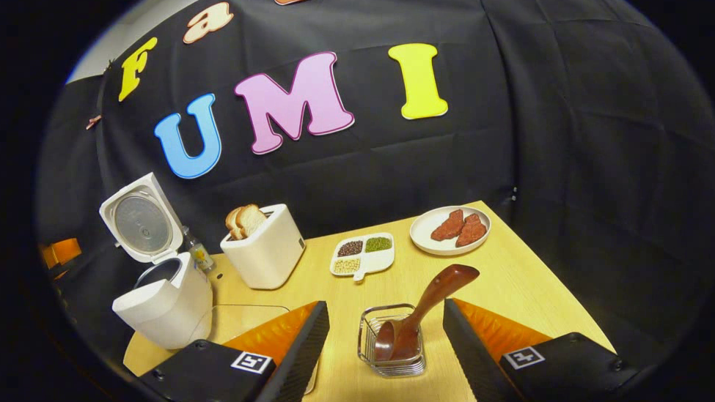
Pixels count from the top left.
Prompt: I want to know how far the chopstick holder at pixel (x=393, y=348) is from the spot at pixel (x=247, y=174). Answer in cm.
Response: about 73.5 centimetres

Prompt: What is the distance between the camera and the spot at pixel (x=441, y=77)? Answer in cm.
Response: about 64.7 centimetres

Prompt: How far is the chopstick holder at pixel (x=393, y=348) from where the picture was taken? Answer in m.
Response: about 0.222 metres

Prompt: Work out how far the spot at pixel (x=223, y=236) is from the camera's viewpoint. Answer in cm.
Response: about 82.0 centimetres

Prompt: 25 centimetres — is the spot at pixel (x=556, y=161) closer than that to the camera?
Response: no

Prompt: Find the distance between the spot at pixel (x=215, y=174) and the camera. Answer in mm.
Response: about 737 millimetres

